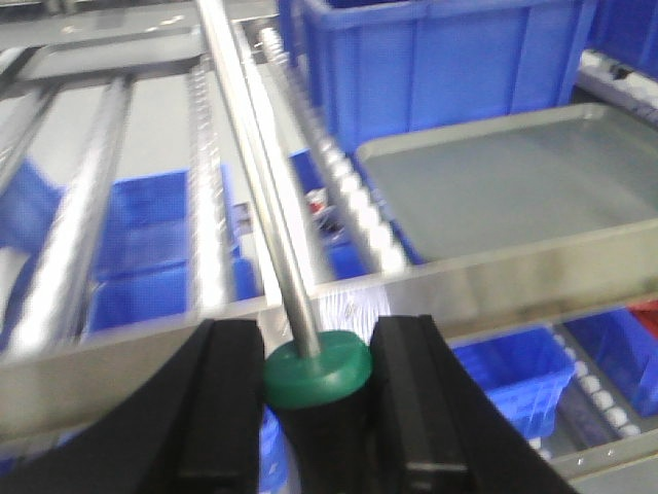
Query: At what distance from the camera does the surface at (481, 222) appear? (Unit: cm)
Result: Approx. 51.2 cm
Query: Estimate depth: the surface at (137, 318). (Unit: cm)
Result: Approx. 107.0 cm
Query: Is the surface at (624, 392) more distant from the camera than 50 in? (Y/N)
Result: N
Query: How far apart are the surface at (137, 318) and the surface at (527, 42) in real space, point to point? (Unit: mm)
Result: Approx. 884 mm
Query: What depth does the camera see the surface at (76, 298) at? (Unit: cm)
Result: Approx. 48.9 cm
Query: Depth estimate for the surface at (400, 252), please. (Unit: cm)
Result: Approx. 49.1 cm
